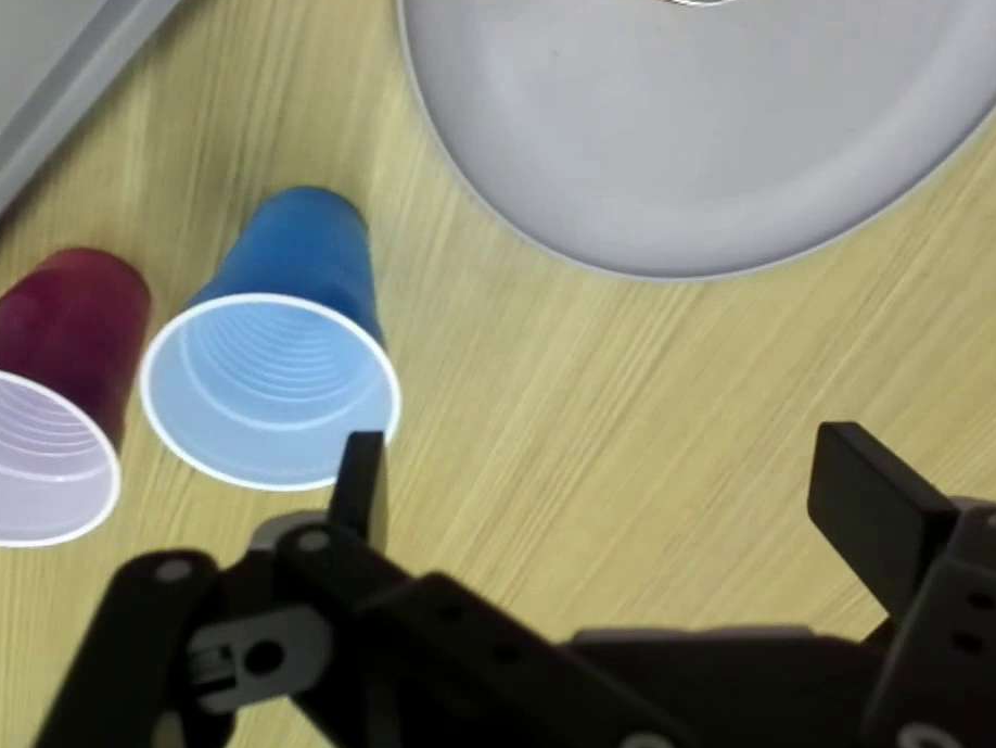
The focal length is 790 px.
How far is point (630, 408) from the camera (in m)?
0.451
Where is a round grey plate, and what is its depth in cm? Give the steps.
Position in the image: (682, 137)
Endpoints: (436, 133), (970, 133)
Apparent span = 970 - 436 = 534 px
Real span: about 23.5 cm
Distance from the camera = focal length * real span / apparent span = 790 * 23.5 / 534 = 34.8 cm
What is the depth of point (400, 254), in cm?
38.6
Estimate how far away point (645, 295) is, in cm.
40.6
